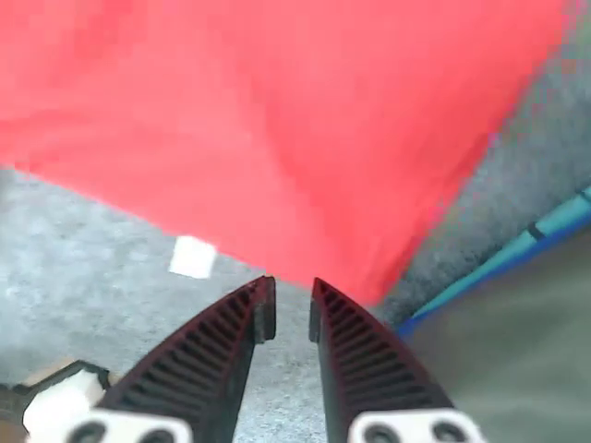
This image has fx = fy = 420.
(1) Distance of pixel (x=180, y=292) from the lens (inches)?
Solution: approximately 8.7 in
(2) Find the depth of pixel (x=395, y=68). Answer in inches.
Solution: approximately 6.2 in
(3) How far off is pixel (x=535, y=309) from whoever took this picture (inches)?
Solution: approximately 6.4 in
(4) Which of pixel (x=136, y=245) and pixel (x=23, y=14) is the camera farther from?
Solution: pixel (x=136, y=245)
(5) Depth reading at pixel (x=386, y=154) (inches)?
Solution: approximately 6.9 in
(6) is pixel (x=553, y=272) further away than 3.4 in from cam
Return a boolean.
Solution: true
